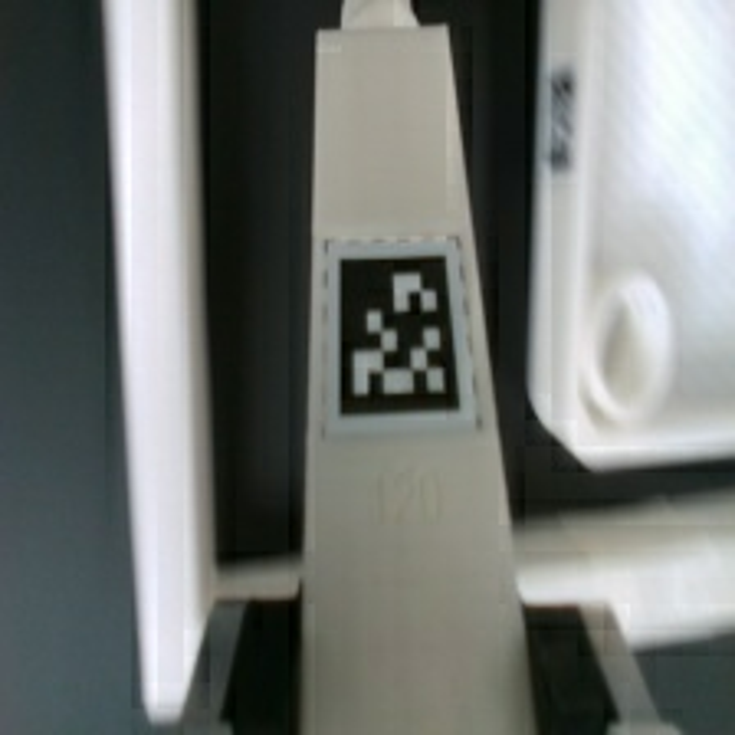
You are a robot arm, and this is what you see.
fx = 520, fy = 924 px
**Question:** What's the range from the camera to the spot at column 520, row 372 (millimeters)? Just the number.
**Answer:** 223

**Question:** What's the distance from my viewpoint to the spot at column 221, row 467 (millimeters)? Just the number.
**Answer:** 216

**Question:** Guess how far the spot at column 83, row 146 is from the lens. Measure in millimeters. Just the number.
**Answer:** 198

